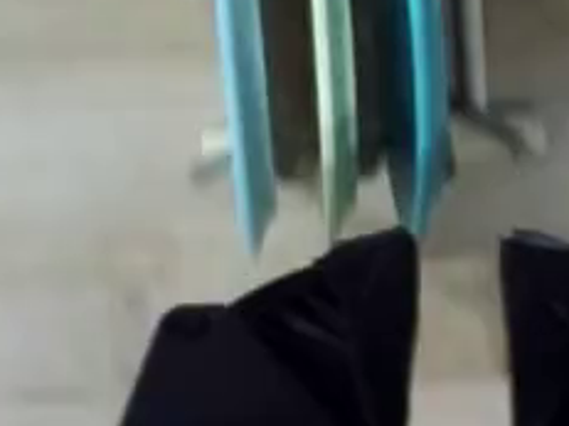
**Could you estimate how far the dish rack at pixel column 476, row 28 is from the camera? No need to be exact.**
~323 mm.

**Which is nearest the camera out of the spot at column 328, row 129 and the spot at column 8, row 358?**
The spot at column 328, row 129.

**Is the spot at column 139, row 336 less than 600 mm away from where the picture was taken? (Y/N)**
Y.

**The spot at column 171, row 153 and the dish rack at pixel column 476, row 28: distance? No need to be exact.**
~126 mm.

**200 mm: is the spot at column 77, row 247 farther than that from the camera? (Y/N)**
Y.

**distance from camera to the spot at column 16, row 185? No need to be exact.**
~372 mm.

